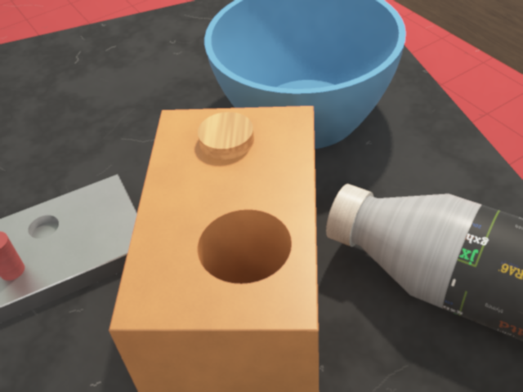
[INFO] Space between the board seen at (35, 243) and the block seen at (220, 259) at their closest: 0.8cm
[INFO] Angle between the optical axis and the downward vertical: 43°
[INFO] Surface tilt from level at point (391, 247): 63°
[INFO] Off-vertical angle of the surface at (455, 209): 81°
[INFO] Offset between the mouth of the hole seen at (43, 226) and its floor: 0.6cm
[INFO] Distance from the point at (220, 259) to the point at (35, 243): 11.8cm
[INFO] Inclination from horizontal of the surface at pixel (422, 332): 0°
